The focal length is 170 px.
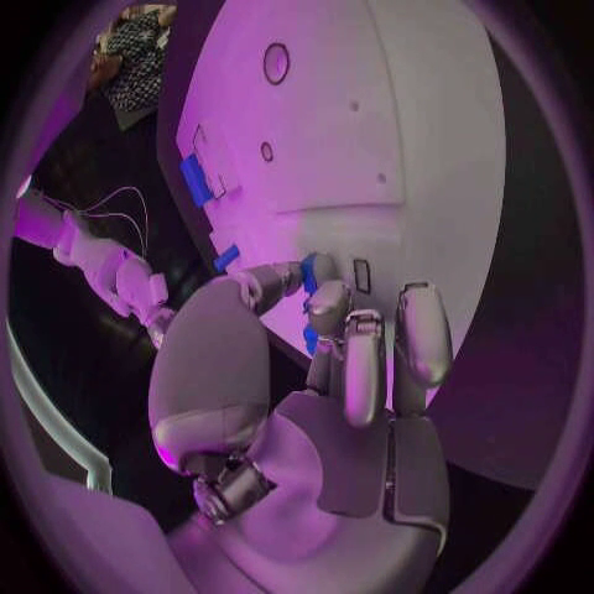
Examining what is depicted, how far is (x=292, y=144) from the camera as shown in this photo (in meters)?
0.089

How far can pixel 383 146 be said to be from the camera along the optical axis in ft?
0.197

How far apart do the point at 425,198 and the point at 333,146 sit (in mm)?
52

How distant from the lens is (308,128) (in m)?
0.077

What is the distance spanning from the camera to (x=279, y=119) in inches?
3.29

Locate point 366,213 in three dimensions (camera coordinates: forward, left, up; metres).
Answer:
(0.089, -0.040, 0.039)

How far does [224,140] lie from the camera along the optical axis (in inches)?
5.05

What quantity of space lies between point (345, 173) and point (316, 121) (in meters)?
0.029

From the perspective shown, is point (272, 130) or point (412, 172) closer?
point (412, 172)

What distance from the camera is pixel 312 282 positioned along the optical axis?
0.128 m

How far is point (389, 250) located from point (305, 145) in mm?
71

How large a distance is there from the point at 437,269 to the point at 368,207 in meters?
0.049

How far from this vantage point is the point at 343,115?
0.204ft

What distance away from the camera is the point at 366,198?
3.14 inches

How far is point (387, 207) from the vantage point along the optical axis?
7.8 centimetres

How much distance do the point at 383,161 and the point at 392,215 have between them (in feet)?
0.081

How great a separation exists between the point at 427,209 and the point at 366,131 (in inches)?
1.65

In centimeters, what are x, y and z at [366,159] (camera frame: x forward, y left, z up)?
(6.8, -3.4, 5.5)

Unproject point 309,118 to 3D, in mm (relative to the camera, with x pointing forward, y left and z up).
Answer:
(73, -6, 80)
